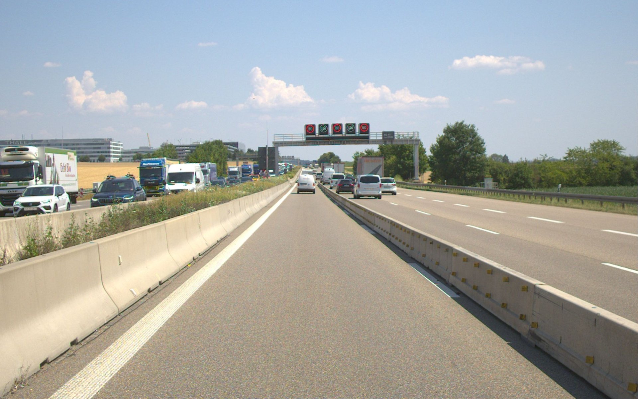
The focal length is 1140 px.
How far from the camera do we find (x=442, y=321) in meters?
12.3

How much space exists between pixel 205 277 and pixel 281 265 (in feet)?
8.76

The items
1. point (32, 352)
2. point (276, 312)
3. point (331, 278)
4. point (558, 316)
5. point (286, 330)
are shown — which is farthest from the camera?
point (331, 278)

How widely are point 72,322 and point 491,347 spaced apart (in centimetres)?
379

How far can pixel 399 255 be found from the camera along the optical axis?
74.5 ft

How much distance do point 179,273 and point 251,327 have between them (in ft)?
18.3

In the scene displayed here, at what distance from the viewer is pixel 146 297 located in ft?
45.7

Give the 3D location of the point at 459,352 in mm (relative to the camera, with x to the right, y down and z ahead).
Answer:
(1256, 1369, 10023)

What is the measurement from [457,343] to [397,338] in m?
0.58

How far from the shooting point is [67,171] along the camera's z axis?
209 ft

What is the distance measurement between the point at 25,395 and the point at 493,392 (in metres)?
3.33

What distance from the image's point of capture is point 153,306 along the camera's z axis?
13464 millimetres

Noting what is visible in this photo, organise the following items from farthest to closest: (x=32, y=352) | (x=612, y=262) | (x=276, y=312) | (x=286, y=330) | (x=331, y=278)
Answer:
(x=612, y=262), (x=331, y=278), (x=276, y=312), (x=286, y=330), (x=32, y=352)

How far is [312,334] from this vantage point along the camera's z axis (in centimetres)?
1116

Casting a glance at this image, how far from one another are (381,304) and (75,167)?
177 ft

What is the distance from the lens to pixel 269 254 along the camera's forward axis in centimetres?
2291

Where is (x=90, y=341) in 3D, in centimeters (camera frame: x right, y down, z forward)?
(-209, 134, 1050)

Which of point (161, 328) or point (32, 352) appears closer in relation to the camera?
point (32, 352)

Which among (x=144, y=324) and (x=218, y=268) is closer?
(x=144, y=324)

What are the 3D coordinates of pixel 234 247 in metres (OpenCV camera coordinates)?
(-1.80, 1.13, 25.02)

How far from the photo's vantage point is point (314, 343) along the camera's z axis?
10471 millimetres

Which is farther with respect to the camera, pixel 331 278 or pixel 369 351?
pixel 331 278

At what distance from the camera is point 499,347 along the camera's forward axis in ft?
34.0
